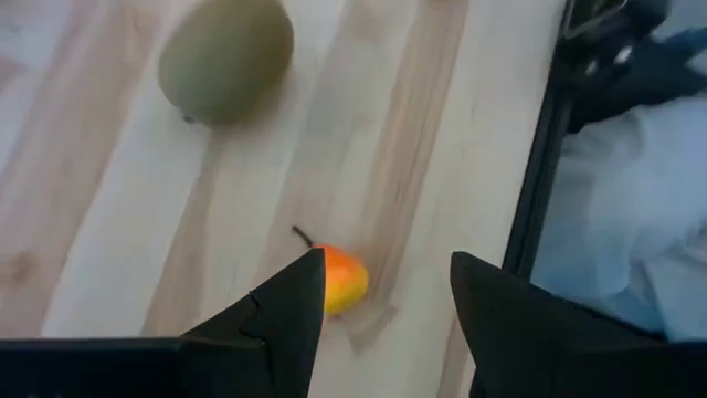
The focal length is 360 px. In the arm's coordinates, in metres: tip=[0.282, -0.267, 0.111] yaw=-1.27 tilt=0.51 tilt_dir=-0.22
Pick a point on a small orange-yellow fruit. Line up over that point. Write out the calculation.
Small orange-yellow fruit: pixel (336, 280)
Where the gripper would land: (332, 251)
Offset right in the image ≈ 0.000 m
Offset up in the image ≈ -0.014 m
Image right, in the arm's axes = (cos(yaw), sin(yaw)) = (cos(-1.27), sin(-1.27)) = (0.296, -0.955)
Image up, in the arm's axes = (-sin(yaw), cos(yaw)) = (0.955, 0.296)
Move = offset right · image right + offset up · image up = 0.000 · (0.296, -0.955) + (-0.014) · (0.955, 0.296) = (-0.013, -0.004) m
New position = tip + move = (0.282, -0.267) + (-0.013, -0.004) = (0.269, -0.271) m
Length of the move = √((-0.013)² + (-0.004)²) = 0.014 m
Lined up before the move (within 0.02 m)? 0.014 < 0.02, so yes
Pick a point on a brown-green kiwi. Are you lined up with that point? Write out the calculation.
Brown-green kiwi: pixel (227, 58)
Where the gripper would land: (332, 251)
Offset right in the image ≈ -0.055 m
Offset up in the image ≈ 0.086 m
Image right, in the arm's axes = (cos(yaw), sin(yaw)) = (cos(-1.27), sin(-1.27)) = (0.296, -0.955)
Image up, in the arm's axes = (-sin(yaw), cos(yaw)) = (0.955, 0.296)
Move = offset right · image right + offset up · image up = -0.055 · (0.296, -0.955) + 0.086 · (0.955, 0.296) = (0.066, 0.078) m
New position = tip + move = (0.282, -0.267) + (0.066, 0.078) = (0.348, -0.189) m
Length of the move = √(0.066² + 0.078²) = 0.102 m
Lined up (within 0.02 m)? 0.102 ≥ 0.02, so no
